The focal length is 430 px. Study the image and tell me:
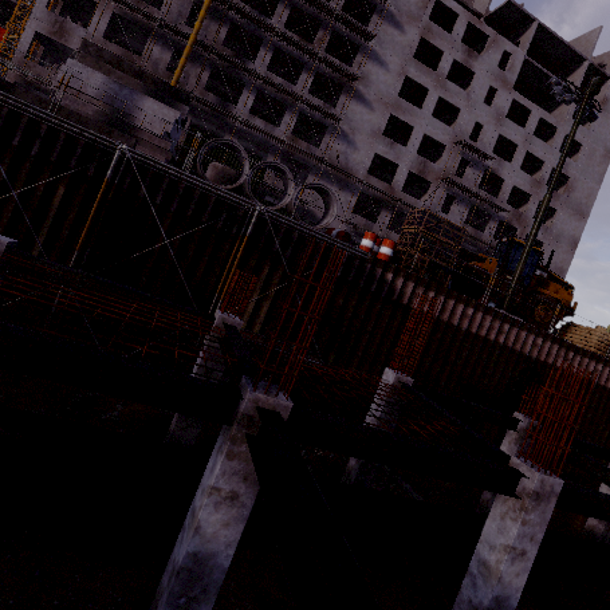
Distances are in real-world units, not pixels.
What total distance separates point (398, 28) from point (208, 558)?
44740mm

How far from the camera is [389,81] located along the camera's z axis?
38.7m

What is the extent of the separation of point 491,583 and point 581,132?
53215mm

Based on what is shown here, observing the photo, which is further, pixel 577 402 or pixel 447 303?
pixel 447 303

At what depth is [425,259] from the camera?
17.2 metres

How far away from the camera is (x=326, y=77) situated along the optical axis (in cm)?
3736

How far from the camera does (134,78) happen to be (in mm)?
16265

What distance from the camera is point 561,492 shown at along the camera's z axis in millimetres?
7550

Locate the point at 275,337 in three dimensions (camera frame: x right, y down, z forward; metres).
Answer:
(-0.36, 0.37, 5.44)

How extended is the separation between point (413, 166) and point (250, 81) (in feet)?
56.3

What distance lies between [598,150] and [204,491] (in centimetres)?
5743

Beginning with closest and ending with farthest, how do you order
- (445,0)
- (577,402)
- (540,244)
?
(577,402) → (445,0) → (540,244)

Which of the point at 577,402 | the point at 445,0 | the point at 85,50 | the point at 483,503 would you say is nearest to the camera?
the point at 577,402

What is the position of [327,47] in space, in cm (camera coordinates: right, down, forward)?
(230, -2578, 4083)

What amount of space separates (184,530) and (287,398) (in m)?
2.25

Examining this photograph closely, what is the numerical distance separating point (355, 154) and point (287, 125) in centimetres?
694

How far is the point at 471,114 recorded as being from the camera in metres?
41.5

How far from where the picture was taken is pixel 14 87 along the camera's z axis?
43.2ft

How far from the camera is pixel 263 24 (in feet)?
112

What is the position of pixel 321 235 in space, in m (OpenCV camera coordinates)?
(0.57, -2.42, 14.35)

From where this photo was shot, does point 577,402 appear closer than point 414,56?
Yes

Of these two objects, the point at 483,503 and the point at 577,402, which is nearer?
the point at 577,402

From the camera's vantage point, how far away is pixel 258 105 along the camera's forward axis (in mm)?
41320
